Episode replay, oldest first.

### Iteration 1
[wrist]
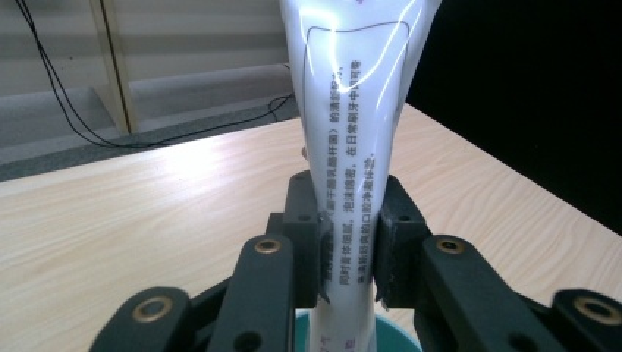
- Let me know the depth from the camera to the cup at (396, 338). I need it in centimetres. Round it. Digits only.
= 14
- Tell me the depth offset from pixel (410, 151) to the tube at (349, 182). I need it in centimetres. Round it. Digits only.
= -36
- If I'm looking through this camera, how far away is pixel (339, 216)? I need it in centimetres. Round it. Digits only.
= 8

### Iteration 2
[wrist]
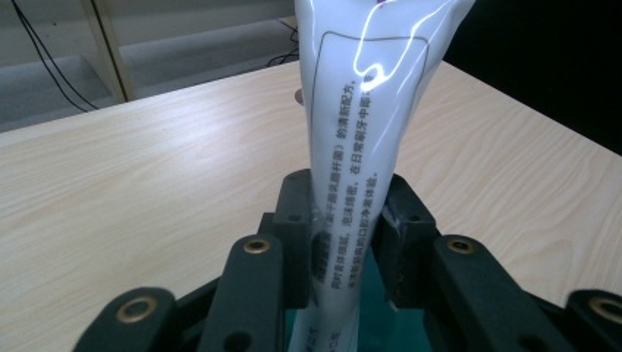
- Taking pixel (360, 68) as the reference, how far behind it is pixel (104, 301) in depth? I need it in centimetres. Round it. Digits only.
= 12
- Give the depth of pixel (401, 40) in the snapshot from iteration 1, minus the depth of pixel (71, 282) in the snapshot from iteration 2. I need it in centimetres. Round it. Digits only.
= -12
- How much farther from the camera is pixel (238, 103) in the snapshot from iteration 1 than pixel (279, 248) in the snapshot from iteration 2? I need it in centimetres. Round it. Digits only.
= 170
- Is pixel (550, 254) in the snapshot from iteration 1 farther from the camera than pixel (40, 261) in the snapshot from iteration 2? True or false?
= true
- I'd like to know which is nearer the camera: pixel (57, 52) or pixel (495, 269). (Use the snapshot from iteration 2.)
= pixel (495, 269)
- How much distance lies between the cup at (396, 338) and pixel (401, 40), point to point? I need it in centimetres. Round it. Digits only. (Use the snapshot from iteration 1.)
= 13
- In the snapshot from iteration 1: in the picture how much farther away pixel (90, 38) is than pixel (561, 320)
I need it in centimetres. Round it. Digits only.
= 103
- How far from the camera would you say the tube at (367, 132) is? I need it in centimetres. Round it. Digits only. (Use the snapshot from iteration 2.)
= 8
